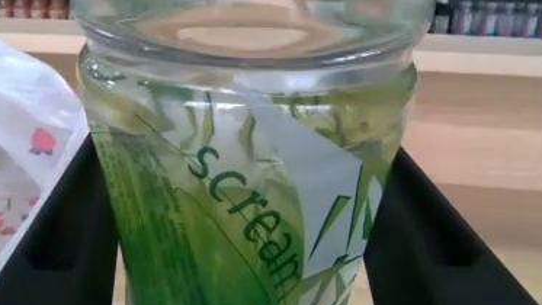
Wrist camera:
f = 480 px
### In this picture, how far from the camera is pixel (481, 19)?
191.5cm.

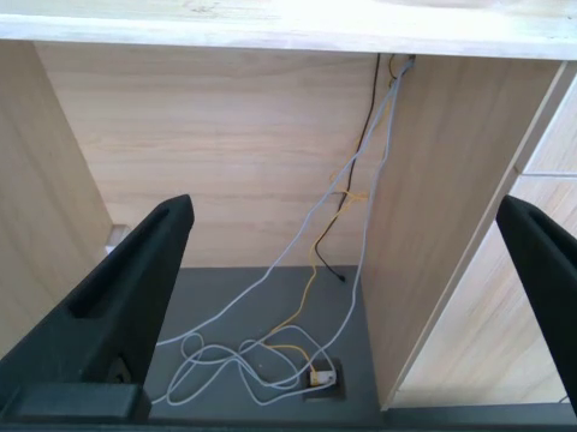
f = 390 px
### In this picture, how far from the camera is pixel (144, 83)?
94.4cm.

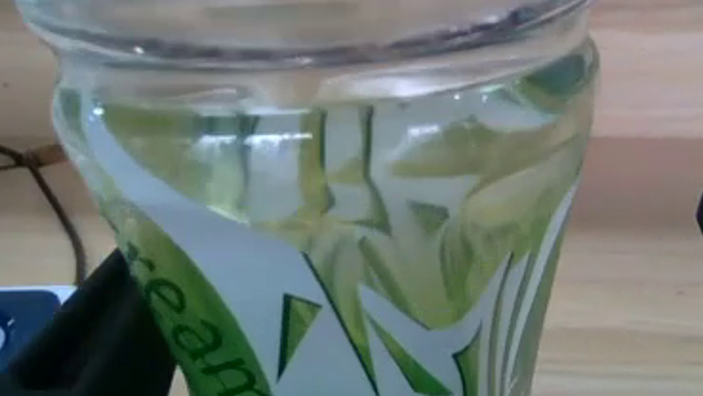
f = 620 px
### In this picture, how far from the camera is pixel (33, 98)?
56.2cm.

